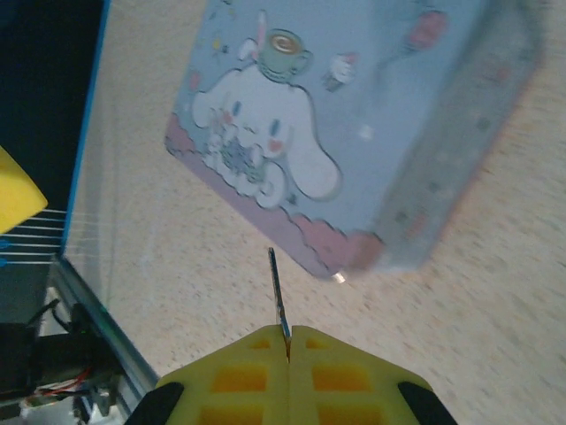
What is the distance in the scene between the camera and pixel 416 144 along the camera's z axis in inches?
4.51

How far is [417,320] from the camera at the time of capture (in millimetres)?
180

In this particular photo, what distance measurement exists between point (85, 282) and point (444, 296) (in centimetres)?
56.8

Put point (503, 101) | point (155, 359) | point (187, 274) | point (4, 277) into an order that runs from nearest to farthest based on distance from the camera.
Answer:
point (503, 101), point (187, 274), point (155, 359), point (4, 277)

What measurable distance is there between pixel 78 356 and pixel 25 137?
43.9 cm

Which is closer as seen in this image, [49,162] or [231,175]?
[231,175]

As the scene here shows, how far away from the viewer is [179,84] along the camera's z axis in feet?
1.301

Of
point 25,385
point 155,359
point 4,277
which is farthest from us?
point 4,277

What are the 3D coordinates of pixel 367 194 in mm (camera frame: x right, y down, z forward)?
(30, -8, 124)

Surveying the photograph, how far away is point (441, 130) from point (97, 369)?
20.27 inches

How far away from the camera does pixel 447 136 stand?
12.6 cm

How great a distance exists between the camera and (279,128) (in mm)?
159

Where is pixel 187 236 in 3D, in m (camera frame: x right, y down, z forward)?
(-0.098, 0.021, 0.349)

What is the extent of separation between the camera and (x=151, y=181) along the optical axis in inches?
16.57

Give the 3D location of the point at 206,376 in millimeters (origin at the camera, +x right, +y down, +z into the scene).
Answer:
(-15, 31, 67)

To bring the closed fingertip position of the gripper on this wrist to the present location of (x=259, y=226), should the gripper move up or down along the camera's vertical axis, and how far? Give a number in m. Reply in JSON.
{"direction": "up", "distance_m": 0.030}

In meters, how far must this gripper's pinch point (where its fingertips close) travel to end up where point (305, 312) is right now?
0.144

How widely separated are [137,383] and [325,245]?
1.209 ft

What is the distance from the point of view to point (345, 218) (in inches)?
5.09

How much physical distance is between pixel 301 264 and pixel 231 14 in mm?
149

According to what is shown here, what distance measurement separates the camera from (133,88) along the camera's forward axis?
1.623 ft

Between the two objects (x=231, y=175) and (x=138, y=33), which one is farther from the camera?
(x=138, y=33)

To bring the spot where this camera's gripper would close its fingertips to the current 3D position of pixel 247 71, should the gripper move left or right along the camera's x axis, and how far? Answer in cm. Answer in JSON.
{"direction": "left", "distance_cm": 2.1}

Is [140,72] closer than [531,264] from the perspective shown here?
No

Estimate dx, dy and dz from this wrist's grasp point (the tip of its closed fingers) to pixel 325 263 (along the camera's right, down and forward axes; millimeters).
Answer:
(14, -16, 41)

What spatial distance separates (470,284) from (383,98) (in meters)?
0.101

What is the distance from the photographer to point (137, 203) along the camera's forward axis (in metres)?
0.445
